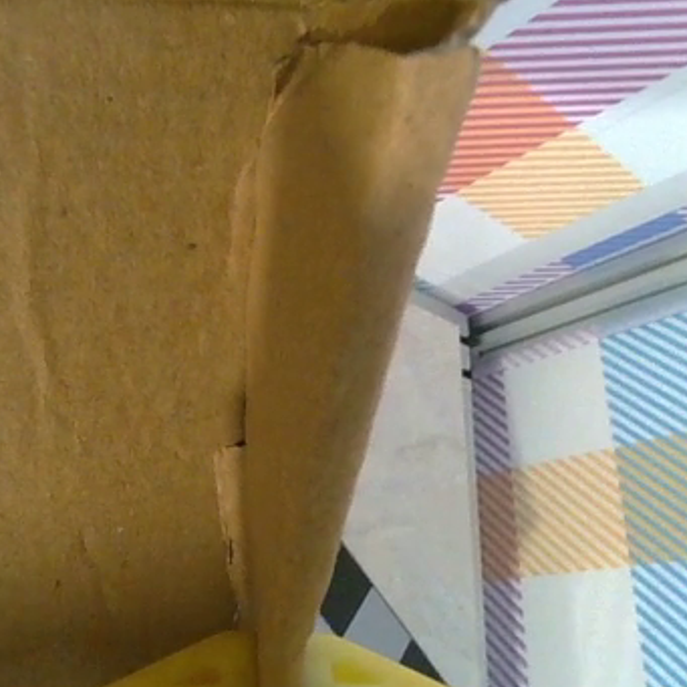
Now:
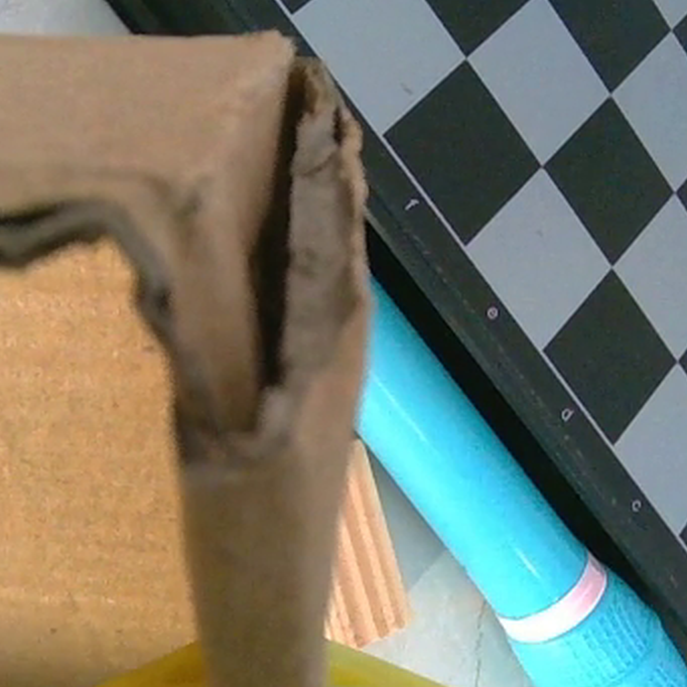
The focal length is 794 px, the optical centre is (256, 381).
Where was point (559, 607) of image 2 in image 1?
out of view
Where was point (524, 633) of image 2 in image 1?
out of view
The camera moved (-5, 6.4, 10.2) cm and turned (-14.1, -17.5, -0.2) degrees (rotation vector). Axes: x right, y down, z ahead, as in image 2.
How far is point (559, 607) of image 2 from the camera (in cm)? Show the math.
Same point in image 1: out of view, so can't triangulate
Depth ≈ 23.8 cm
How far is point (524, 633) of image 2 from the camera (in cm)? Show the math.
Same point in image 1: out of view, so can't triangulate
Depth ≈ 24.6 cm
